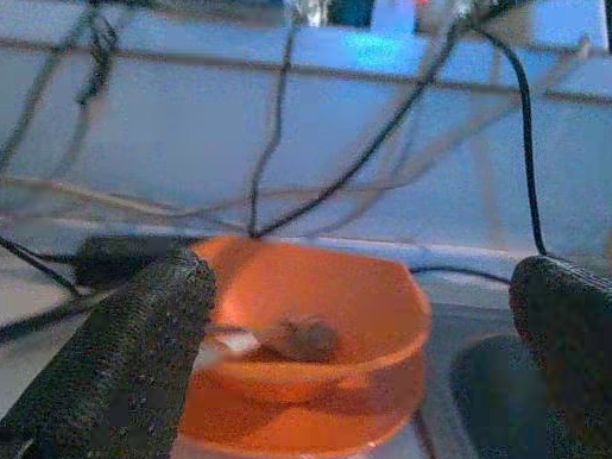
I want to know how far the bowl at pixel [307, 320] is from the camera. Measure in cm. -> 35.0 centimetres.
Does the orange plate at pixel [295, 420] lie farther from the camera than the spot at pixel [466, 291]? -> No.
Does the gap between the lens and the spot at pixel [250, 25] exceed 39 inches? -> No.
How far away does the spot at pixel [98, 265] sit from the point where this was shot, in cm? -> 41.9 centimetres.
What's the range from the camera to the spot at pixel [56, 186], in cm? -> 46.0 centimetres.
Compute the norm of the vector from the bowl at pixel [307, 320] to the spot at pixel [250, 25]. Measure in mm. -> 250 millimetres.
